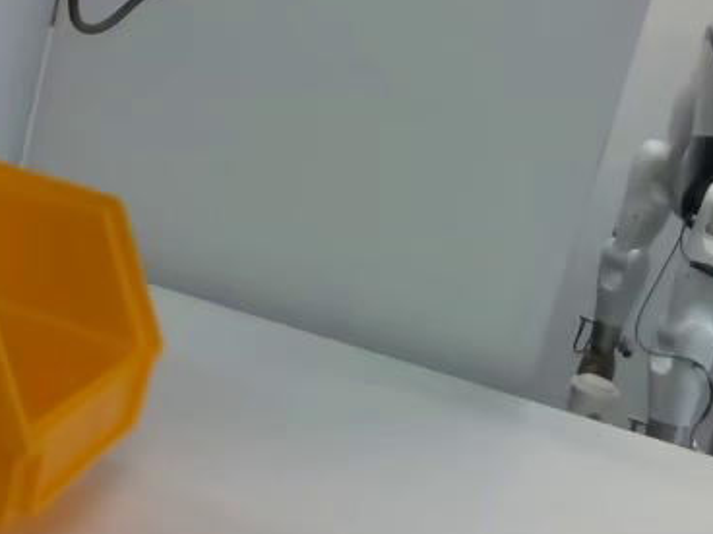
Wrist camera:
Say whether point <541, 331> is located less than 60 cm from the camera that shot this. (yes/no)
no
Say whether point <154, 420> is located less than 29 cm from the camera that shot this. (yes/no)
no
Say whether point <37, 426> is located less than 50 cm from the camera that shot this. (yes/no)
yes
